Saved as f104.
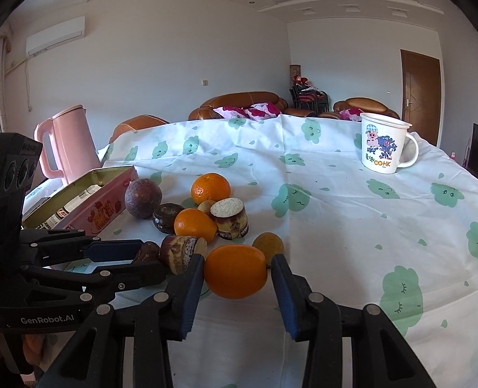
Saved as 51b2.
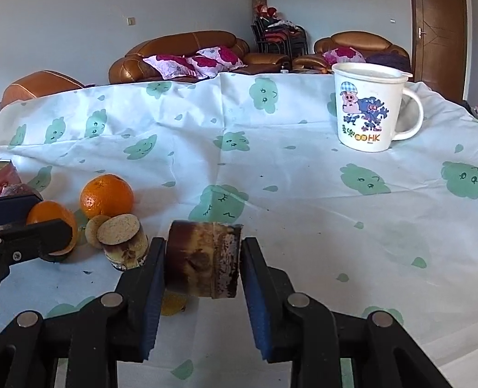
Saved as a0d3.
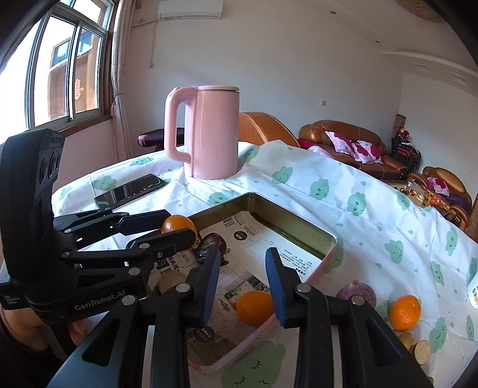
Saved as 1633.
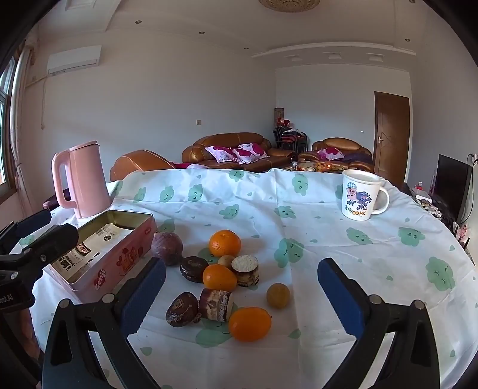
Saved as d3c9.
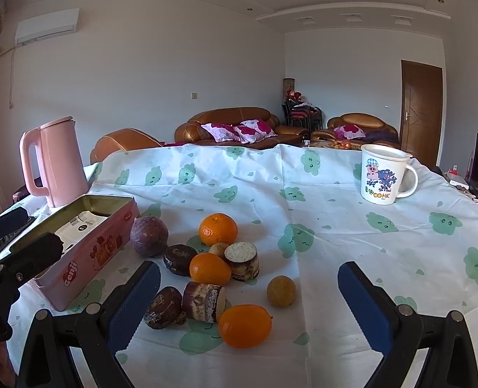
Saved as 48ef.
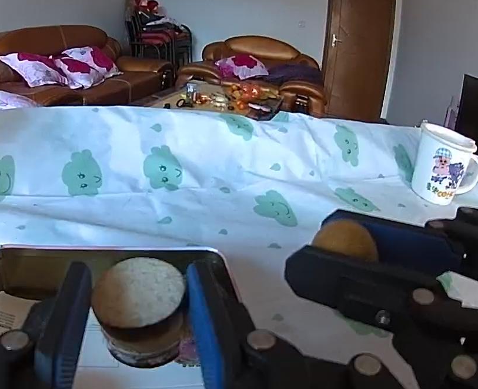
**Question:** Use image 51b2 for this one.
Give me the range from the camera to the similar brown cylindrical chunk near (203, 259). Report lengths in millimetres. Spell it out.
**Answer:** One hundred seven millimetres.

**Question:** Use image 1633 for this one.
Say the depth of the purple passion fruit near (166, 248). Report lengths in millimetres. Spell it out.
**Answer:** Two hundred twenty-eight millimetres.

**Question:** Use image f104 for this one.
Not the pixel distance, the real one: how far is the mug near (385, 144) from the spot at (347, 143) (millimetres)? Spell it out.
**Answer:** One hundred sixteen millimetres.

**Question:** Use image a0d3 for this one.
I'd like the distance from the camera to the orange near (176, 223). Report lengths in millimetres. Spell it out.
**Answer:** One hundred sixty-two millimetres.

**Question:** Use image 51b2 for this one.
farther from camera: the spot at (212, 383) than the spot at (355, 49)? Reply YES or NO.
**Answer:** NO.

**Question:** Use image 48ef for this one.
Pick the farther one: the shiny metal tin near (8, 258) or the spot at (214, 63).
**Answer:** The spot at (214, 63).

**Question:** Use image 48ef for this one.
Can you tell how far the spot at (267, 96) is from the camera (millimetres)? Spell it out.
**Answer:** Two thousand five hundred thirty-five millimetres.

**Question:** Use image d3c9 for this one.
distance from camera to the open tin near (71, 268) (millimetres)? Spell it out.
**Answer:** One hundred seventy-three millimetres.

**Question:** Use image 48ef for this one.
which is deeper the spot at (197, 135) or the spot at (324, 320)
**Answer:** The spot at (197, 135).

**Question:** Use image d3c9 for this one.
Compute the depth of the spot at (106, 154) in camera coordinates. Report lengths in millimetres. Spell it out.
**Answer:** One thousand four hundred twenty-five millimetres.

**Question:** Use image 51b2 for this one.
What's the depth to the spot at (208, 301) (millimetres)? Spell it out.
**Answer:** One hundred fifty-eight millimetres.

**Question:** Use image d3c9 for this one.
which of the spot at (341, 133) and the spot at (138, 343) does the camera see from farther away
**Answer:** The spot at (341, 133).

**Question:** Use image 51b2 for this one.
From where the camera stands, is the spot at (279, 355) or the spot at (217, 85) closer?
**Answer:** The spot at (279, 355).

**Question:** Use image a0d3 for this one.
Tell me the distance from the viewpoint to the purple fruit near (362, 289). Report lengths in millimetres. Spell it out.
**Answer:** One hundred thirty-two millimetres.

